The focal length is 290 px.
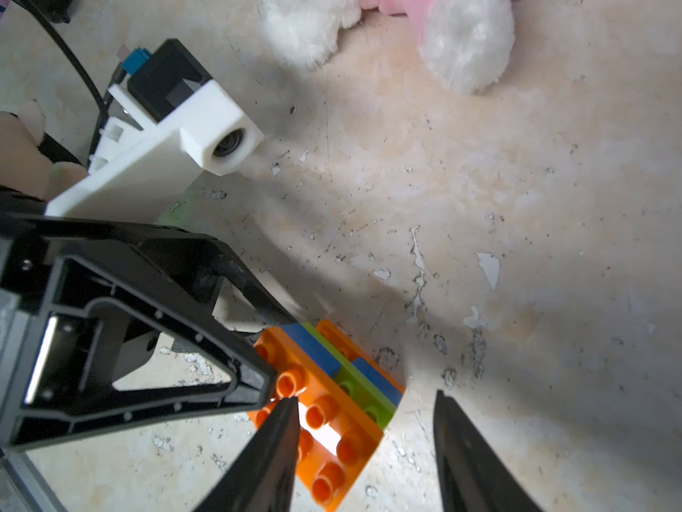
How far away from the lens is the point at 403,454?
164 millimetres

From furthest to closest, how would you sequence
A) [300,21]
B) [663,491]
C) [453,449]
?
1. [300,21]
2. [663,491]
3. [453,449]

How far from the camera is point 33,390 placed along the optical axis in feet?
0.315

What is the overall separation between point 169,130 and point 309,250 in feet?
0.340

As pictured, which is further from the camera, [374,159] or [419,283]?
[374,159]

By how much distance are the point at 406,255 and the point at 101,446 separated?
27.5 centimetres

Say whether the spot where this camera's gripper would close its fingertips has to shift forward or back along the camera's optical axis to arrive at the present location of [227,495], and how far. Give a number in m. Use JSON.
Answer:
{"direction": "back", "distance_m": 0.034}

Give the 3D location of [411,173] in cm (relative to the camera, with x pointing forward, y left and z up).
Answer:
(18.4, -4.7, 5.0)

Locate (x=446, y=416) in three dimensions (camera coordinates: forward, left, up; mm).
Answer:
(89, -33, -47)

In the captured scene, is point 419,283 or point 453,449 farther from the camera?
point 419,283

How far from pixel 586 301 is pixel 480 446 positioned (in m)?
0.120

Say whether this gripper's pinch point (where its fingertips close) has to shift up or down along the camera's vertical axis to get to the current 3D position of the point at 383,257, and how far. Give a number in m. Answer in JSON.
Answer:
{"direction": "up", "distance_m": 0.048}

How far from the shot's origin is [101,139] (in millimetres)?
135

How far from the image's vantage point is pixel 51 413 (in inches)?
3.80

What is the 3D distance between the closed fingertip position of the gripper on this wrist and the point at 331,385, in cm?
2.8

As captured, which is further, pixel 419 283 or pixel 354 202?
pixel 354 202

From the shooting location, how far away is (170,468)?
0.704ft

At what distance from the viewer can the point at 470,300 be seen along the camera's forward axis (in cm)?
16.2

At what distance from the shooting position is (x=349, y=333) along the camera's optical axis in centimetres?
18.4

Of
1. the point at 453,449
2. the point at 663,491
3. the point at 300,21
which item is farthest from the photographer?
the point at 300,21

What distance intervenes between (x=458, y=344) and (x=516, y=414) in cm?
4.2

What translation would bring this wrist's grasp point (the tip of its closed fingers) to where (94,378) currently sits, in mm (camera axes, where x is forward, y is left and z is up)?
(12, 93, 8)

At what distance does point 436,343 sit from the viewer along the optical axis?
0.544 feet

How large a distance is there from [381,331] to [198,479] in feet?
0.528

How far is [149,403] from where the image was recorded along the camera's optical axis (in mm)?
113

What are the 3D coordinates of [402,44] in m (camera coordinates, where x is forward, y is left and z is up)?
(0.197, -0.044, 0.139)

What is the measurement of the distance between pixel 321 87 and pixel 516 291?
0.186 metres
